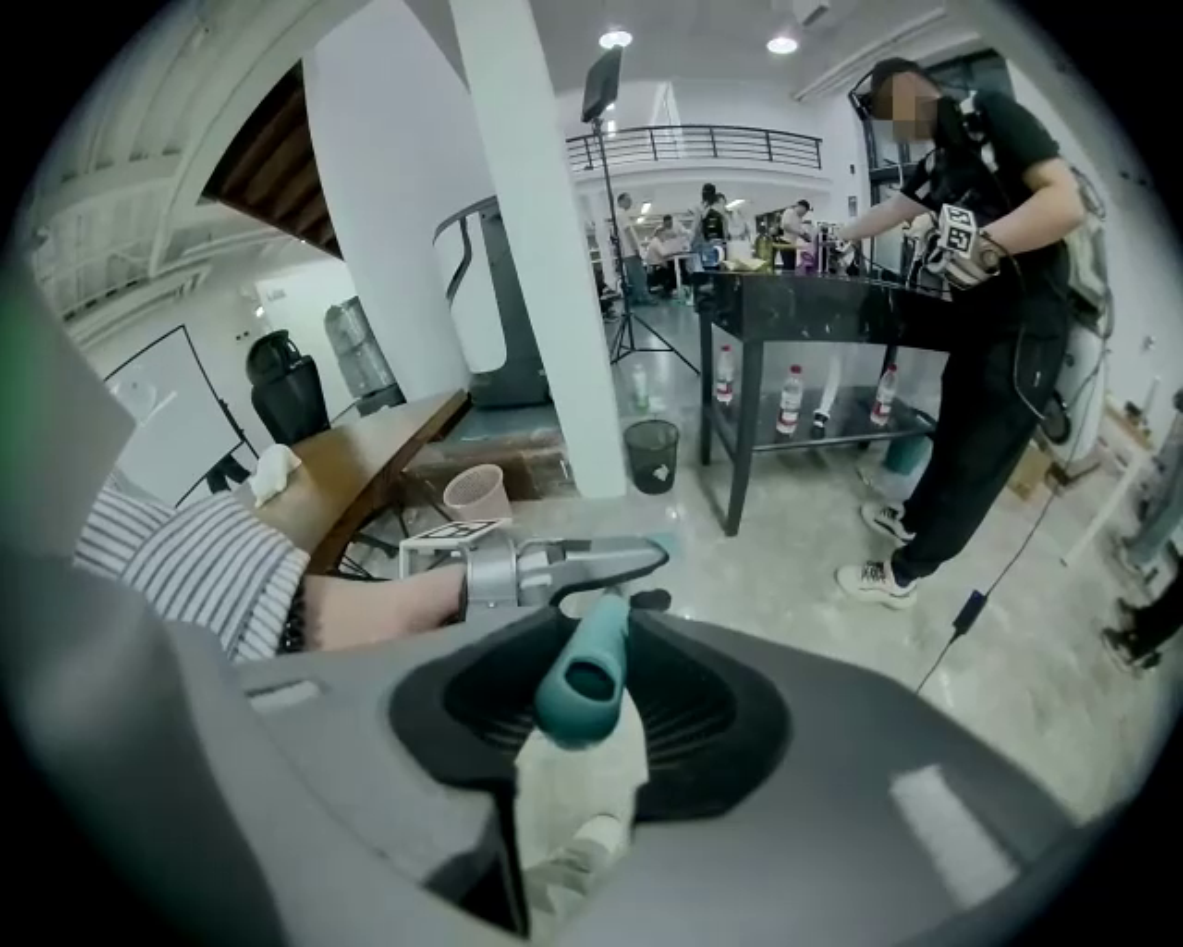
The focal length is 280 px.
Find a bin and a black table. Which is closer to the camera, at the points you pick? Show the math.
Bin: pixel (647, 452), depth ≈ 112.7 cm
Black table: pixel (814, 306), depth ≈ 47.2 cm
Comparison: 47.2 < 112.7
Closer to the camera: black table
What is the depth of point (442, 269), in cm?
113.3
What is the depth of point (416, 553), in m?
0.185
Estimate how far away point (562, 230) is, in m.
0.672
